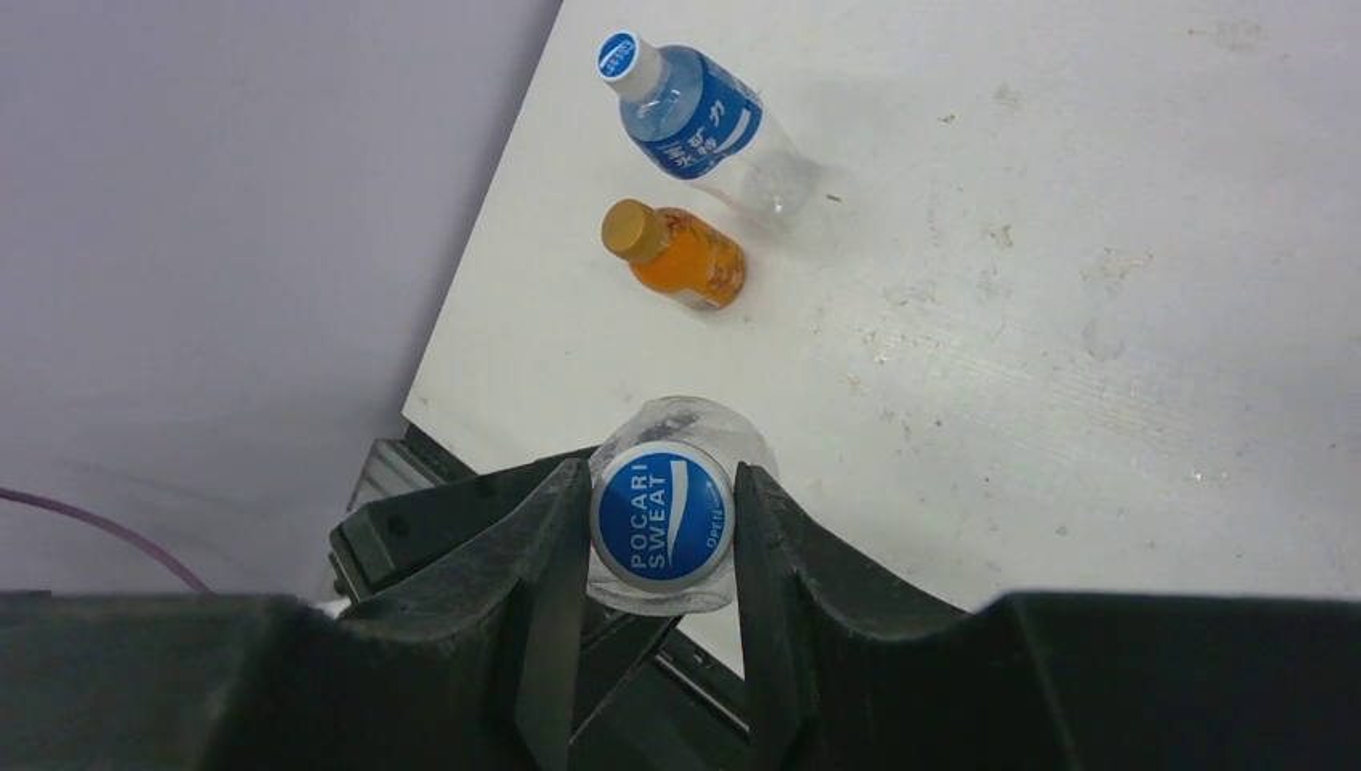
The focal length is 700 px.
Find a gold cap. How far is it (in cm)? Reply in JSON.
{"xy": [636, 225], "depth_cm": 46.9}
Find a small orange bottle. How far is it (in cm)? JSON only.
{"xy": [687, 261], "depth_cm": 49.7}
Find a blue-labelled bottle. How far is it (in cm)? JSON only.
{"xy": [702, 127], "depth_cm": 41.3}
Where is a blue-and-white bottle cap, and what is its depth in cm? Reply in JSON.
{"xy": [663, 513], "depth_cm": 13.5}
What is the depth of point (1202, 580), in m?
0.364
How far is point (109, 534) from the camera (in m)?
0.612
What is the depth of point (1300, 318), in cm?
35.9
